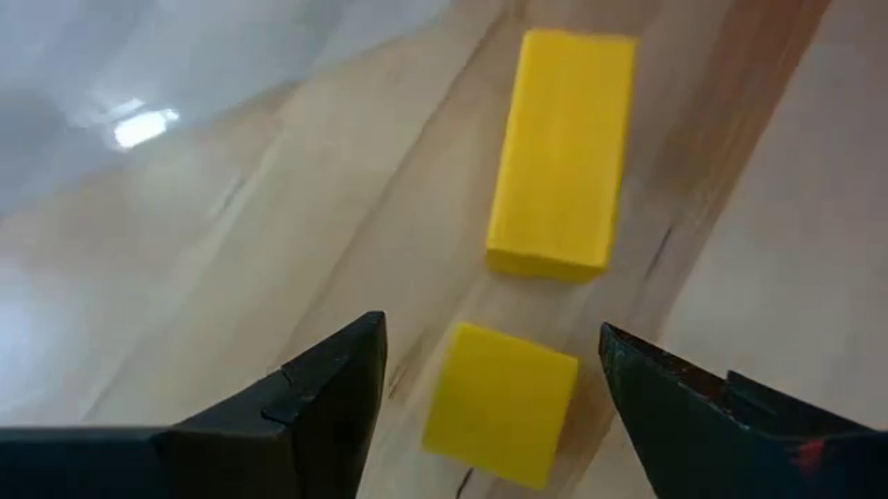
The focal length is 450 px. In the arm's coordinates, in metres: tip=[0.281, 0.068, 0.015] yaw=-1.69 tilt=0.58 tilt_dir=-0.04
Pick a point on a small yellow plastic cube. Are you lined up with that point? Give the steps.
Small yellow plastic cube: at (500, 404)
Spot straight below the gripper: (489, 331)
Error right in the picture ≈ 0.002 m
Error up in the picture ≈ -0.017 m
Picture right, in the arm's axes = (cos(yaw), sin(yaw)) = (cos(-1.69), sin(-1.69)) = (-0.119, -0.993)
Picture up, in the arm's axes = (-sin(yaw), cos(yaw)) = (0.993, -0.119)
Move = error right · picture right + error up · picture up = 0.002 · (-0.119, -0.993) + (-0.017) · (0.993, -0.119) = (-0.017, 0.000) m
Target = tip + move = (0.281, 0.068) + (-0.017, 0.000) = (0.264, 0.068) m
Distance to move = √((-0.017)² + 0.000²) = 0.017 m
Lined up (within 0.02 m)? 0.017 < 0.02, so yes
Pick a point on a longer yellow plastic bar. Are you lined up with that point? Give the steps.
Longer yellow plastic bar: at (562, 150)
Spot straight below the gripper: (489, 331)
Error right in the picture ≈ 0.020 m
Error up in the picture ≈ 0.045 m
Picture right, in the arm's axes = (cos(yaw), sin(yaw)) = (cos(-1.69), sin(-1.69)) = (-0.119, -0.993)
Picture up, in the arm's axes = (-sin(yaw), cos(yaw)) = (0.993, -0.119)
Move = error right · picture right + error up · picture up = 0.020 · (-0.119, -0.993) + 0.045 · (0.993, -0.119) = (0.042, -0.025) m
Target = tip + move = (0.281, 0.068) + (0.042, -0.025) = (0.323, 0.043) m
Distance to move = √(0.042² + (-0.025)²) = 0.049 m
Lined up (within 0.02 m)? 0.049 ≥ 0.02, so no
